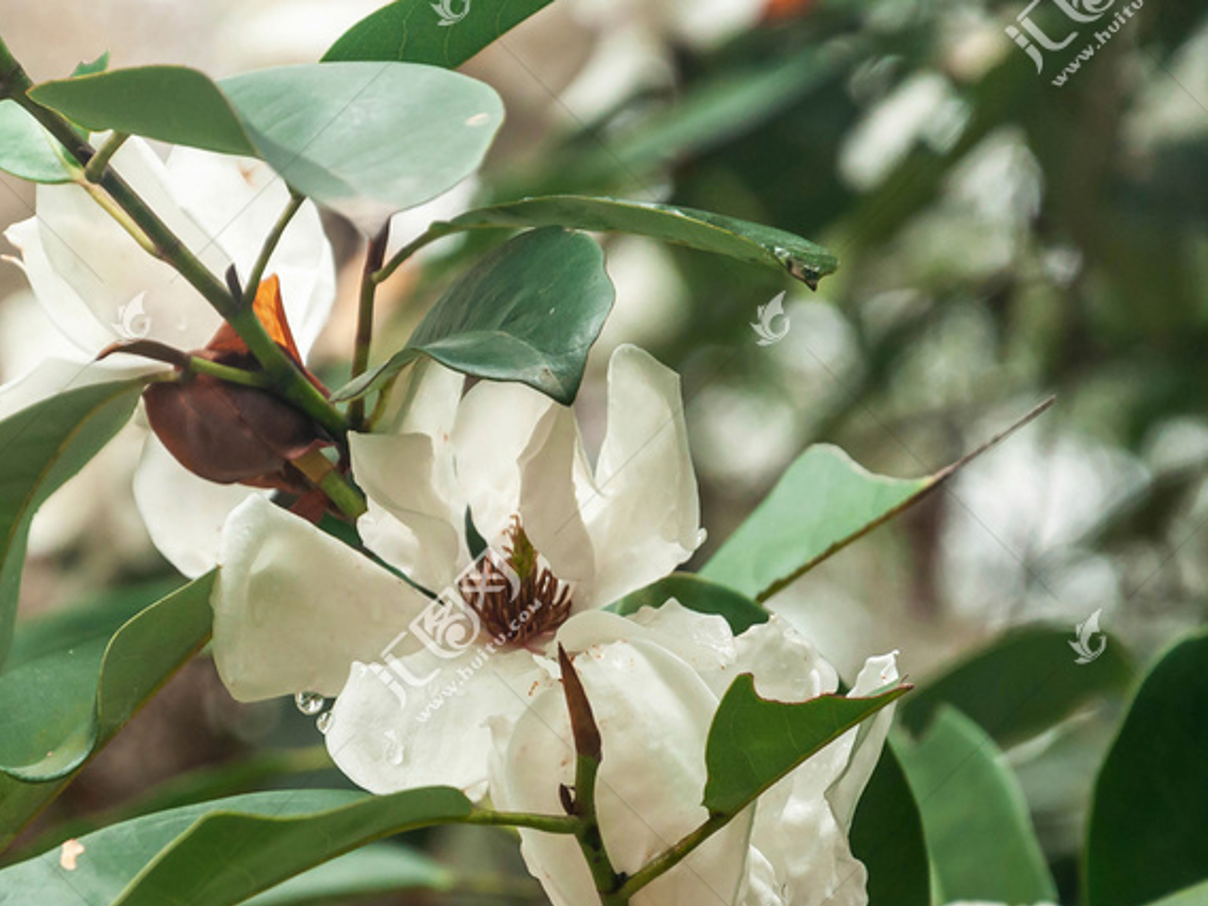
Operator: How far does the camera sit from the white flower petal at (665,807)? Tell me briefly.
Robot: Depth: 0.26m.
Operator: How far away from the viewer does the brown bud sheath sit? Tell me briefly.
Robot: Its depth is about 0.28m.
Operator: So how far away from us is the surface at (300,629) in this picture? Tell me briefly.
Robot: Close to 0.28m.
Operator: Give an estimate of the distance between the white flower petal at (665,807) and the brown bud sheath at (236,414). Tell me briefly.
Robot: approx 0.08m
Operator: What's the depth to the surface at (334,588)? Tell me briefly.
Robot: 0.28m or so.
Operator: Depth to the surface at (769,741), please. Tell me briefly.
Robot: Depth: 0.25m.
